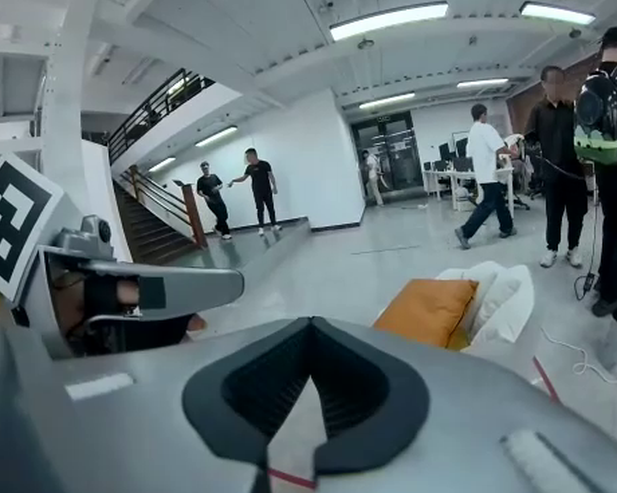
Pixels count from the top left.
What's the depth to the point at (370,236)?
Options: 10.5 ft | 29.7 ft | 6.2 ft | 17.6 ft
10.5 ft
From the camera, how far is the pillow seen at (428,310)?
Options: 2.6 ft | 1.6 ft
2.6 ft
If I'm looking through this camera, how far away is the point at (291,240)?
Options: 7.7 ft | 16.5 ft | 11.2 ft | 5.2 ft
11.2 ft
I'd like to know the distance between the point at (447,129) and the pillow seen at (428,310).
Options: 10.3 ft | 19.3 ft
19.3 ft
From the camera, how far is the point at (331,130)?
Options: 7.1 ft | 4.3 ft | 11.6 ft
11.6 ft
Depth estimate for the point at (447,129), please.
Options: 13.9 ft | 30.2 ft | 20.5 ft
13.9 ft
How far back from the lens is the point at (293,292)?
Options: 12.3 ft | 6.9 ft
6.9 ft
